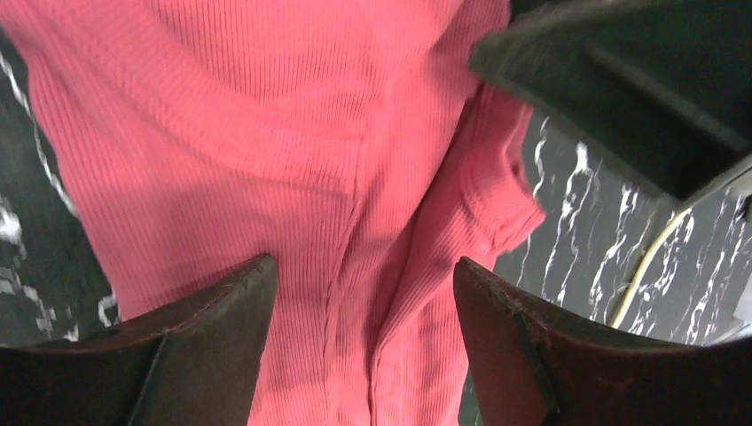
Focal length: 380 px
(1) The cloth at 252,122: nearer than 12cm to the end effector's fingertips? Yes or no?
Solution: Yes
